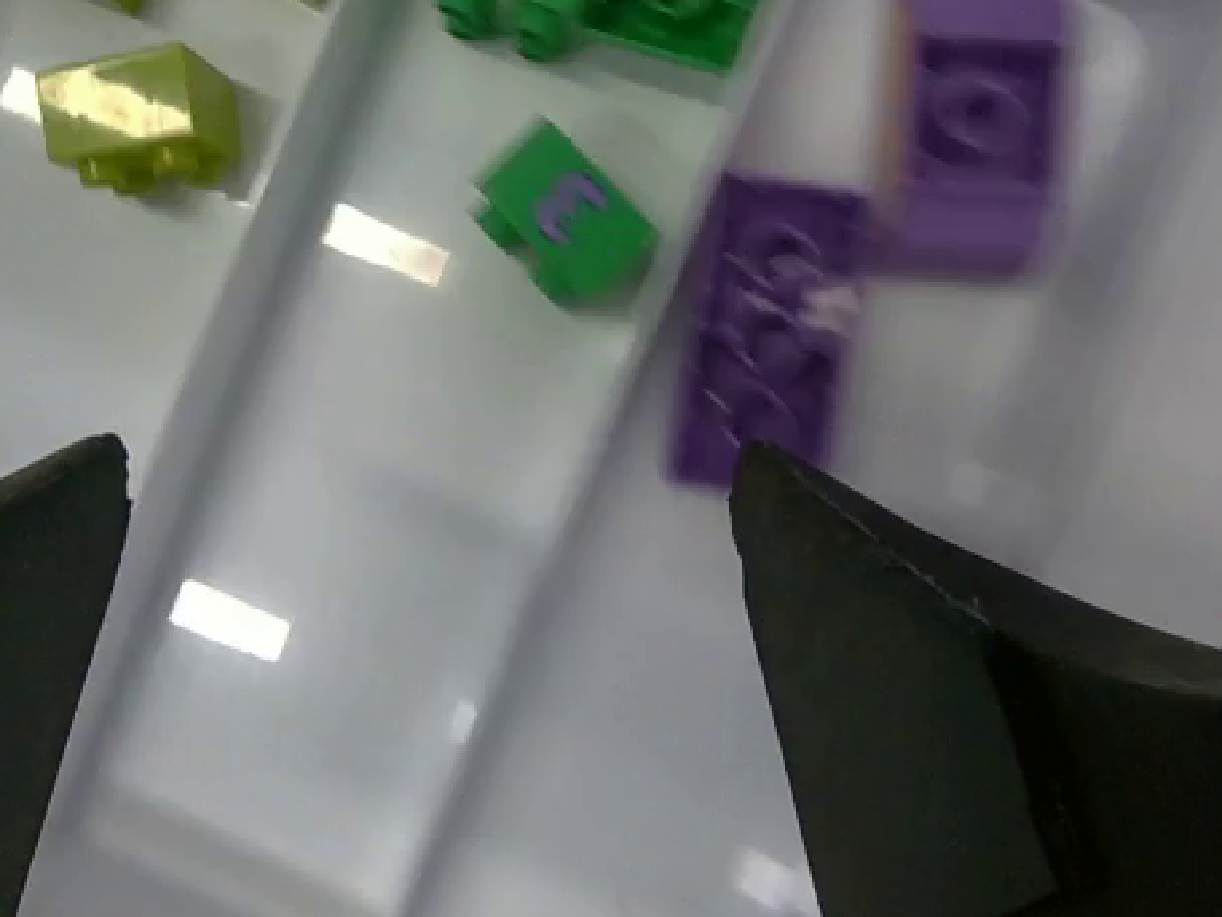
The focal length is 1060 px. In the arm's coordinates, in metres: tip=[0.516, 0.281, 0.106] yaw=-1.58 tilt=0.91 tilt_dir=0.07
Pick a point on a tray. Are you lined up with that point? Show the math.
Tray: at (309, 274)
Going straight down, the gripper lands at: (480, 431)
Offset right in the image ≈ -0.039 m
Offset up in the image ≈ 0.035 m
Image right, in the arm's axes = (cos(yaw), sin(yaw)) = (cos(-1.58), sin(-1.58)) = (-0.009, -1.000)
Image up, in the arm's axes = (-sin(yaw), cos(yaw)) = (1.000, -0.009)
Move = offset right × image right + offset up × image up = -0.039 × (-0.009, -1.000) + 0.035 × (1.000, -0.009) = (0.035, 0.039) m
Target = tip + move = (0.516, 0.281) + (0.035, 0.039) = (0.551, 0.320) m
Distance to move = √(0.035² + 0.039²) = 0.052 m
Lined up (within 0.02 m)? 0.052 ≥ 0.02, so no
